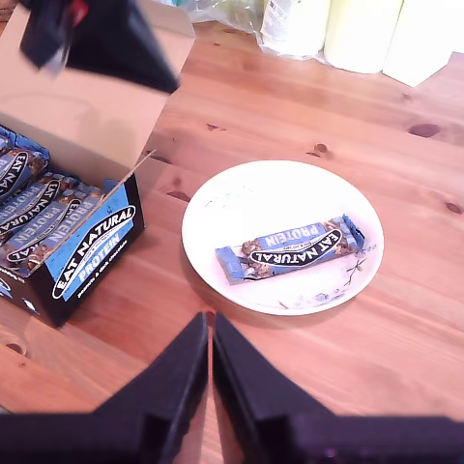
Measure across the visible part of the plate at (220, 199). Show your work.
True size ~ 19.4 cm
Opposite edges: (182, 238), (384, 238)
Size in pixels = 384 - 182 = 202 px
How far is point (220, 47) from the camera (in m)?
0.721
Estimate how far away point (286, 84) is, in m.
0.648
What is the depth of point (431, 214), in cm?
48.3
